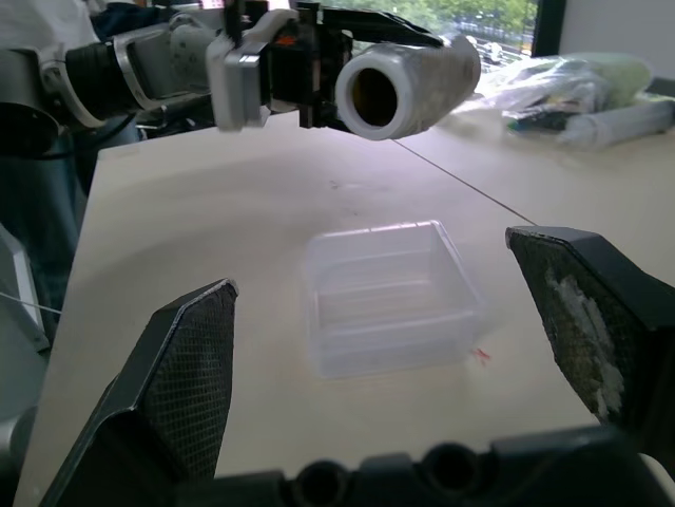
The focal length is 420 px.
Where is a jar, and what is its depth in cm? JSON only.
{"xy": [406, 86], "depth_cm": 20.2}
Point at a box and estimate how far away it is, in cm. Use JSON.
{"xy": [390, 301], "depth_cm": 28.9}
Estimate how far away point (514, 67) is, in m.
0.587
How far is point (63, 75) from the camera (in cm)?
30.8
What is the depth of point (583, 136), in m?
0.471
